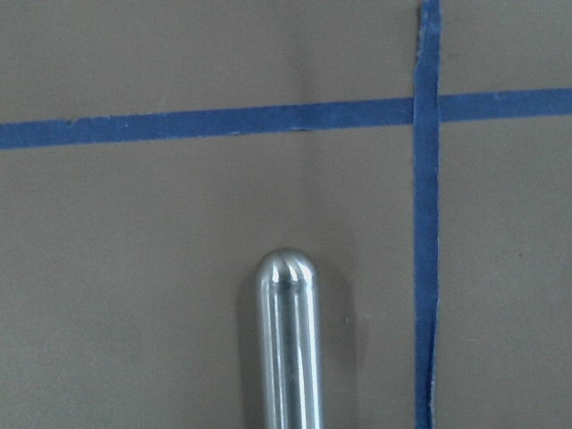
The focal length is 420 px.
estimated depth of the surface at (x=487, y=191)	16.2 centimetres.
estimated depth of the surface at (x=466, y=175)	16.1 centimetres.
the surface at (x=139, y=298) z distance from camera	17.1 centimetres.
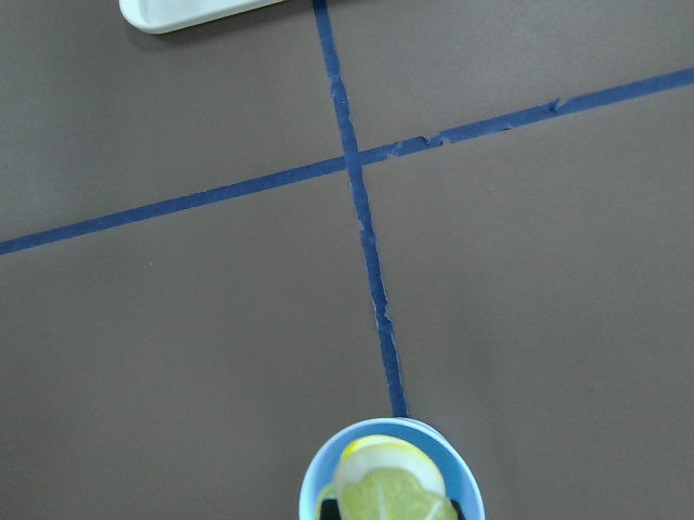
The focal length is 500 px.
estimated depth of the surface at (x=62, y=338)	34.9 centimetres.
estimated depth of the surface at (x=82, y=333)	34.6 centimetres.
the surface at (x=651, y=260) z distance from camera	28.3 centimetres.
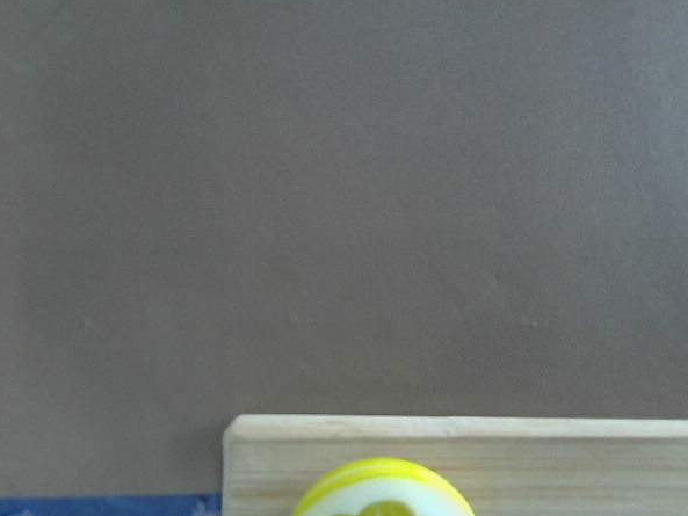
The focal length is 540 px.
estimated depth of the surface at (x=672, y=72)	17.9 centimetres.
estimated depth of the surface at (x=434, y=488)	13.6 centimetres.
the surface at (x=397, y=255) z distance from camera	17.5 centimetres.
